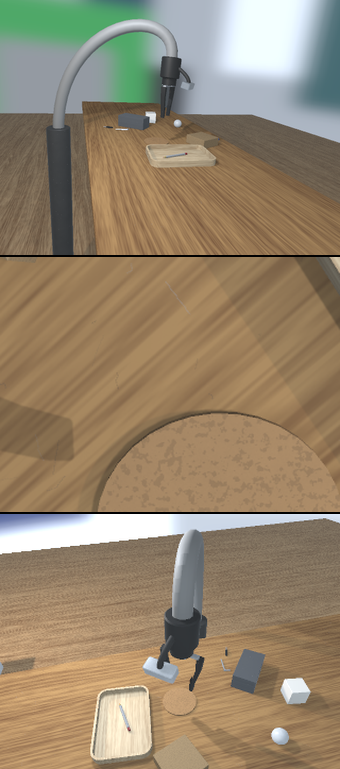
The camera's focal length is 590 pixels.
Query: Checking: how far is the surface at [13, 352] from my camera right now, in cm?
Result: 22.6
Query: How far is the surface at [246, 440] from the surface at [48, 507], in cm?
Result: 8.4
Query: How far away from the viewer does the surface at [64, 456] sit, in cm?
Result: 23.3
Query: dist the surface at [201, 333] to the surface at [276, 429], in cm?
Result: 4.6
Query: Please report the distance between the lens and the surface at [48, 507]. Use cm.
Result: 23.7
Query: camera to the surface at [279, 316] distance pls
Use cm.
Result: 22.0
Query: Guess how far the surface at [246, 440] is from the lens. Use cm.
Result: 22.5
